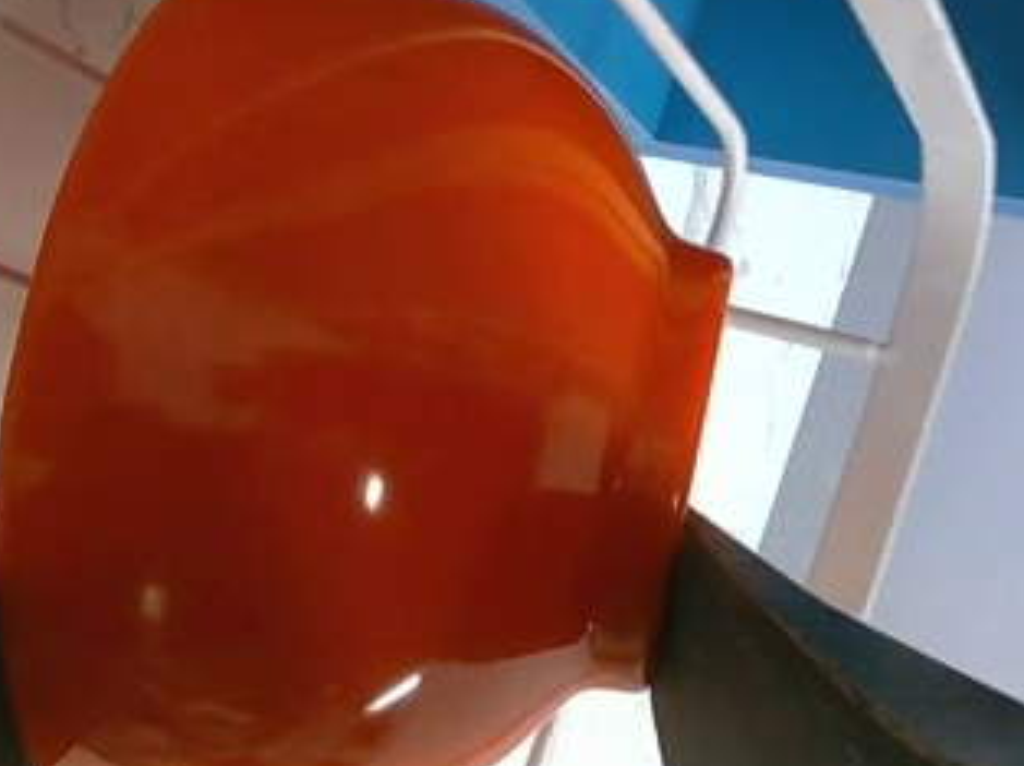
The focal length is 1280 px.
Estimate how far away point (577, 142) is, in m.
0.126
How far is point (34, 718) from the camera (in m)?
0.118
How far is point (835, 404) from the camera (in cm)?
57.5
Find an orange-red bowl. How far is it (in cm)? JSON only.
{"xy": [338, 374], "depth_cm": 11.0}
